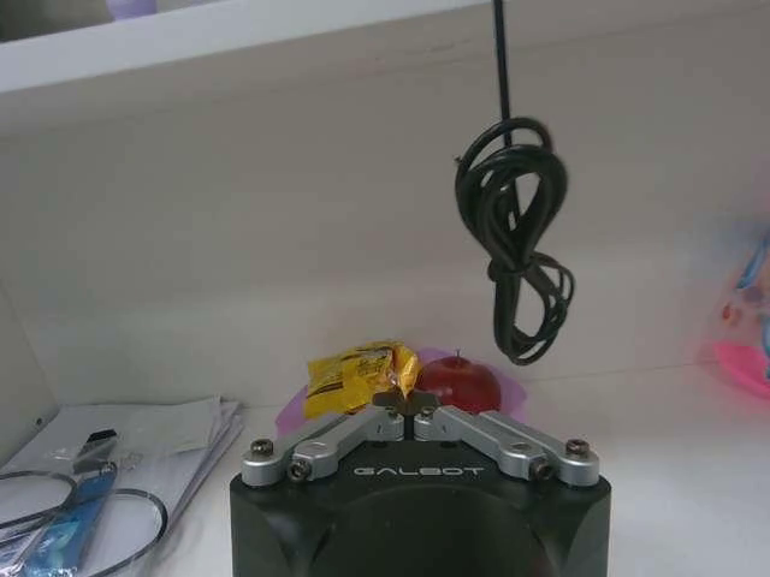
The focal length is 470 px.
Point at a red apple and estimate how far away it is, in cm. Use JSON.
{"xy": [463, 384], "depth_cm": 39.1}
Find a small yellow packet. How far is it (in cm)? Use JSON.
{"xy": [345, 379], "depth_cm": 41.3}
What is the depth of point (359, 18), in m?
0.18
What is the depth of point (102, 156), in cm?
45.0
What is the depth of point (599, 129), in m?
0.41
